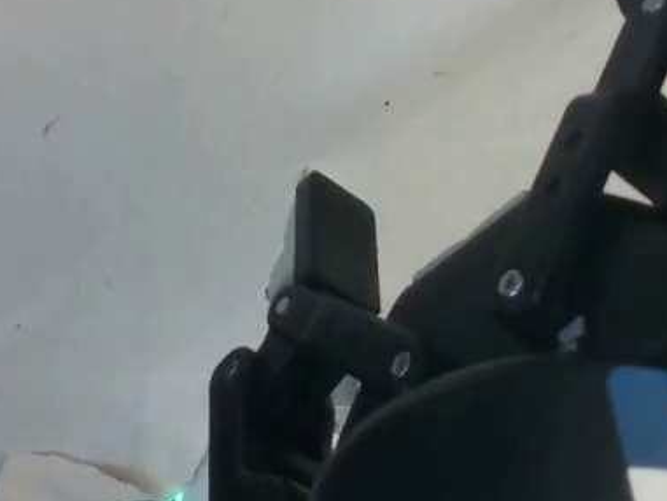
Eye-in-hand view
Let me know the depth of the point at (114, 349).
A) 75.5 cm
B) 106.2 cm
A) 75.5 cm
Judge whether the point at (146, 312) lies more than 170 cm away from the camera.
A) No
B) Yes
A) No
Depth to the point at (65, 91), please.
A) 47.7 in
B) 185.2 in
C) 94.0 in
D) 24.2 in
D) 24.2 in
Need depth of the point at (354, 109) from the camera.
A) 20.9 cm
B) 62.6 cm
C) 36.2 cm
B) 62.6 cm
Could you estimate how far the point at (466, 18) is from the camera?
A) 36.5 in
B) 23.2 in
B) 23.2 in
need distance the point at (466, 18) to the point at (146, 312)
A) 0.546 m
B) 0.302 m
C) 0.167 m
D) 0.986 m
B) 0.302 m
